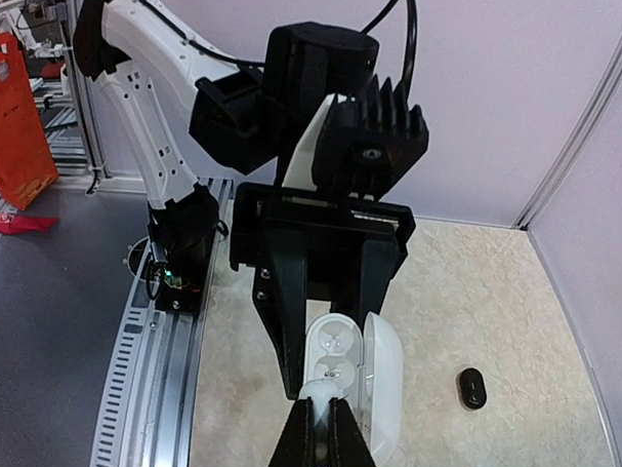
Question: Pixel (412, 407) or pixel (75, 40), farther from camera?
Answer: pixel (412, 407)

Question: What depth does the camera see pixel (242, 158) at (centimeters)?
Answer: 26.3 cm

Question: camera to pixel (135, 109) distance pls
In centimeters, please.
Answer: 36.8 cm

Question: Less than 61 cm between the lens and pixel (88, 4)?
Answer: yes

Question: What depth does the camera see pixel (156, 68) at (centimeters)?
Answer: 27.9 cm

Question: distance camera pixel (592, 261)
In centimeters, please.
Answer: 56.7 cm

